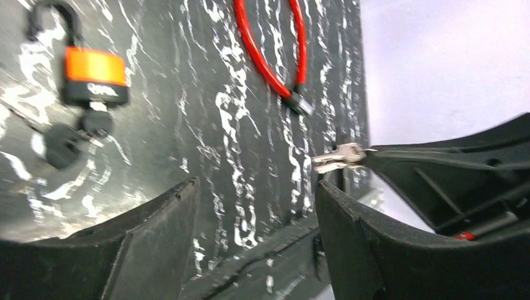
Question: Estimate how far from the lens the black shackle is.
Answer: 22.5 centimeters

Question: How far in front of the end effector tip, along its axis, is the padlock near [94, 68]?
Answer: 11.0 centimeters

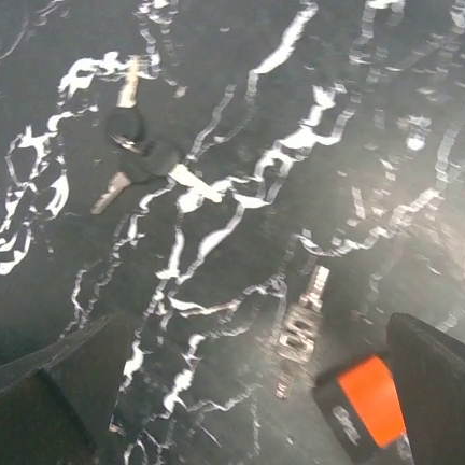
Question: Estimate how far from the lens the key near [124, 128] is.
Answer: 28.4 centimeters

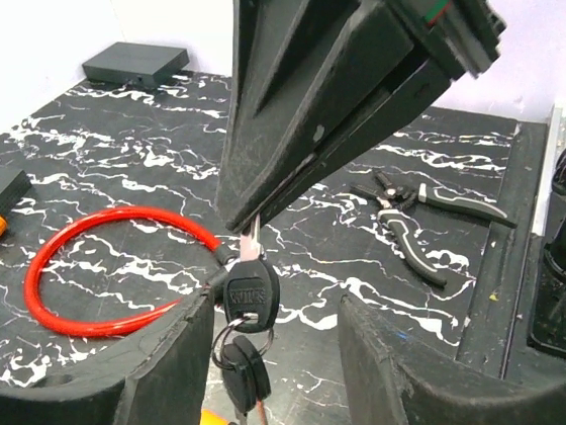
Question: Estimate how far from the lens the key near [263, 379] is.
Answer: 15.4 centimeters

